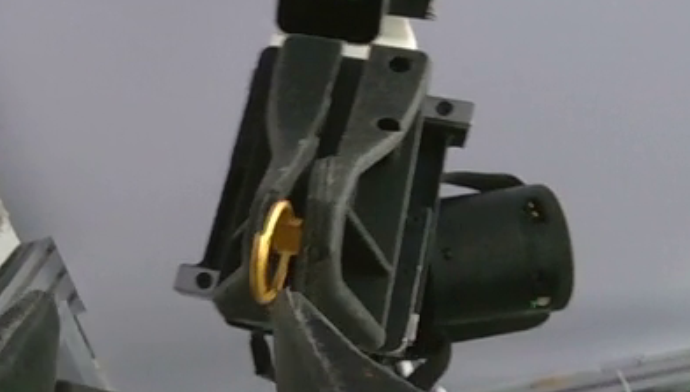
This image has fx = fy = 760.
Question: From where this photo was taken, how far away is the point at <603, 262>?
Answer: approx. 76.3 cm

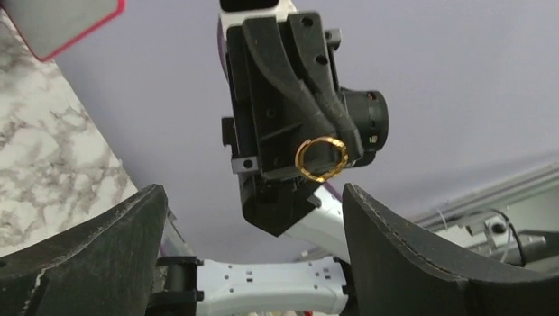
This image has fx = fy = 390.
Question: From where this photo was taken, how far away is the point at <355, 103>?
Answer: approx. 32.9 cm

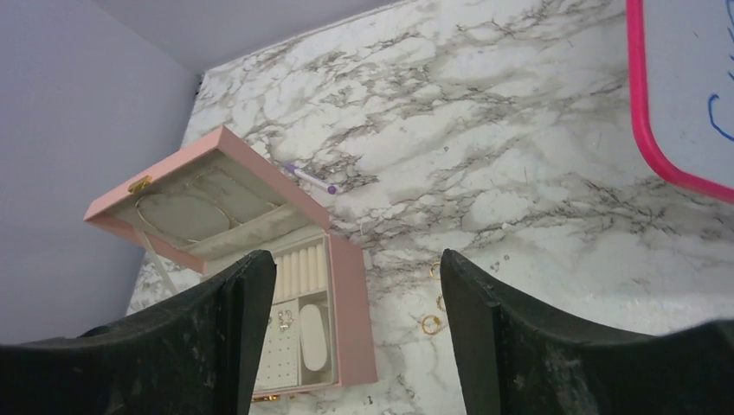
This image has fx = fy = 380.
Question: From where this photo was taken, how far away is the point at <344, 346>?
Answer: approx. 40.6 cm

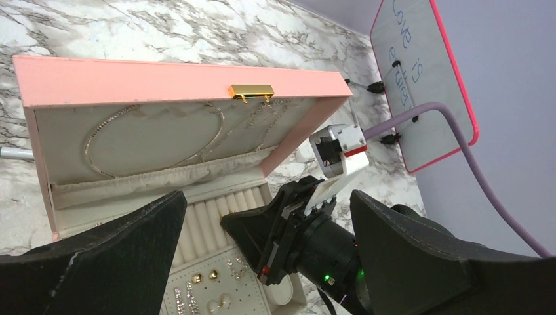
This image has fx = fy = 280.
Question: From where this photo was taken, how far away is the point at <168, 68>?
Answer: approx. 15.7 cm

